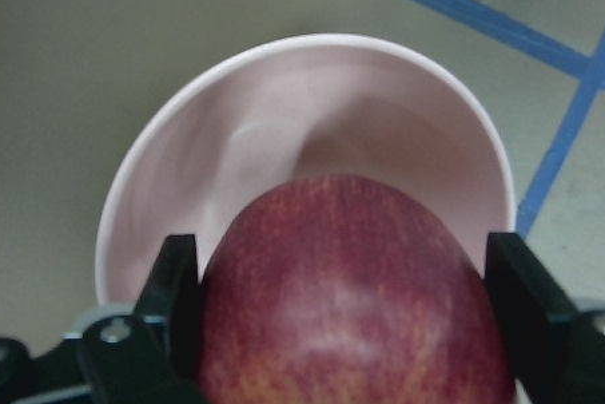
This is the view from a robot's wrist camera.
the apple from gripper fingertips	0.037 metres.
